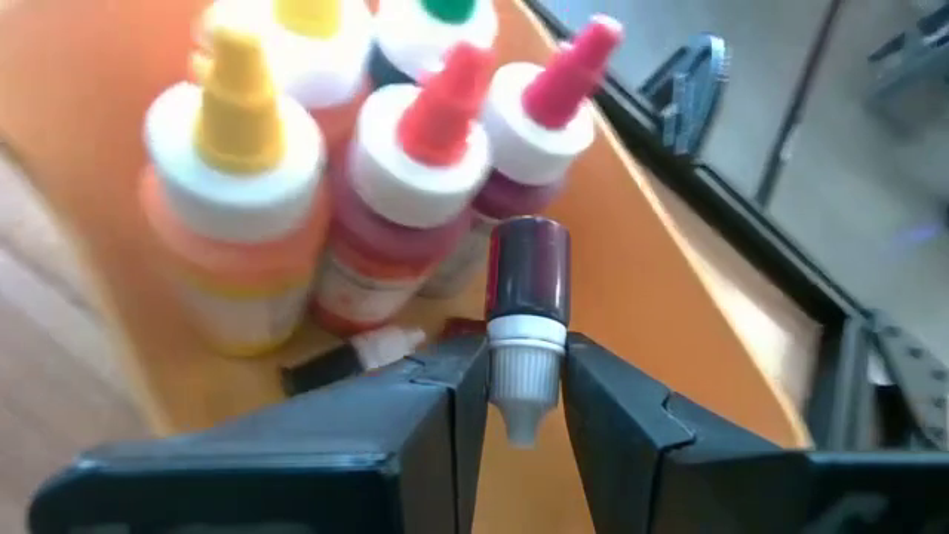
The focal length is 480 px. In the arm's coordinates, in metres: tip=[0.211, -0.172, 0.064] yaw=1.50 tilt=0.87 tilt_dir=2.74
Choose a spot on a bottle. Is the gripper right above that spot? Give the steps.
Bottle: at (522, 321)
Where the gripper would land: (530, 347)
Offset right in the image ≈ -0.008 m
Offset up in the image ≈ 0.001 m
Image right, in the arm's axes = (cos(yaw), sin(yaw)) = (cos(1.50), sin(1.50)) = (0.071, 0.997)
Image up, in the arm's axes = (-sin(yaw), cos(yaw)) = (-0.997, 0.071)
Move = offset right × image right + offset up × image up = -0.008 × (0.071, 0.997) + 0.001 × (-0.997, 0.071) = (-0.002, -0.008) m
Target = tip + move = (0.211, -0.172) + (-0.002, -0.008) = (0.209, -0.180) m
Length of the move = √((-0.002)² + (-0.008)²) = 0.008 m
Lined up (within 0.02 m)? 0.008 < 0.02, so yes
